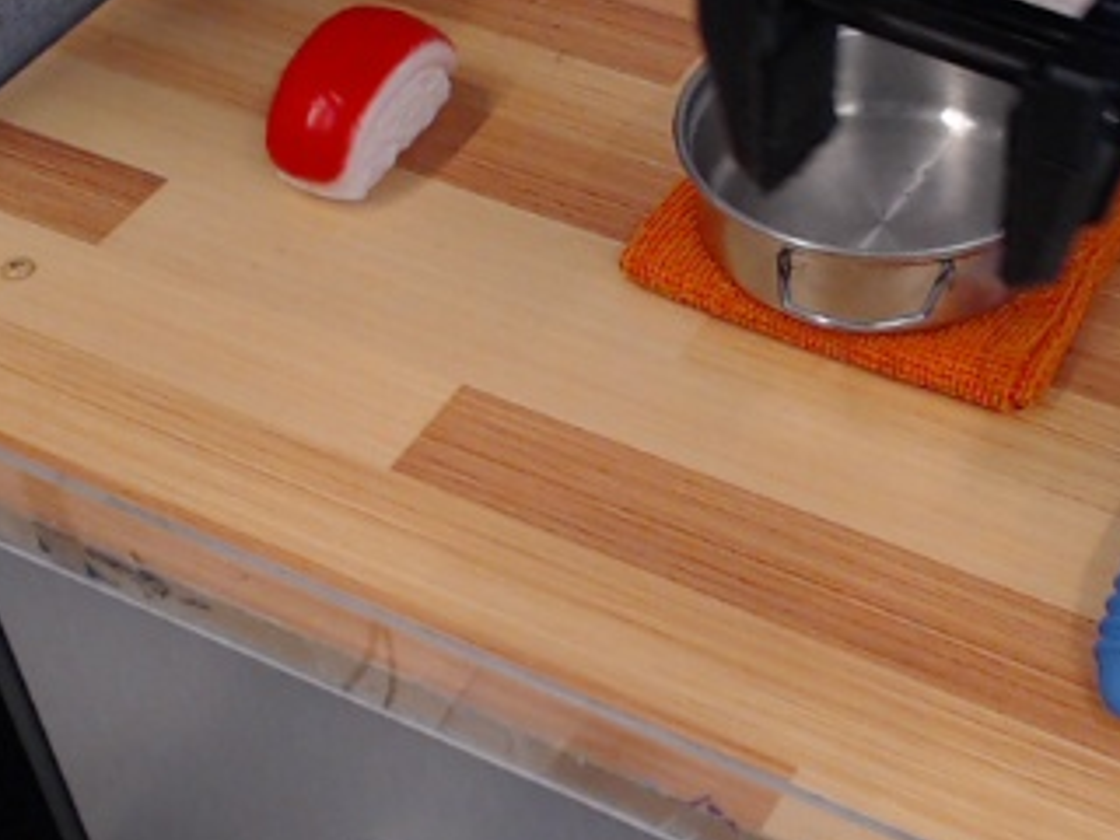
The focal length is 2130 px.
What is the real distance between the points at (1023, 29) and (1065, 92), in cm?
1.8
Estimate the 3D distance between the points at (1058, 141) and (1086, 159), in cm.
0.5
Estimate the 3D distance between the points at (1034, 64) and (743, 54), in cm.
5.6
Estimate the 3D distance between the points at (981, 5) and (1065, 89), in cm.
2.7
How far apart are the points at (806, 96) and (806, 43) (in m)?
0.012
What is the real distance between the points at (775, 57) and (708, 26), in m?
0.013
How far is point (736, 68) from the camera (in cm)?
38.2
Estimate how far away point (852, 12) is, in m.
0.371
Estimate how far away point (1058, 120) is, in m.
0.347
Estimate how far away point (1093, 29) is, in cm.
34.3
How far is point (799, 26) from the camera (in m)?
0.386
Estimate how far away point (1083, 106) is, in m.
0.343
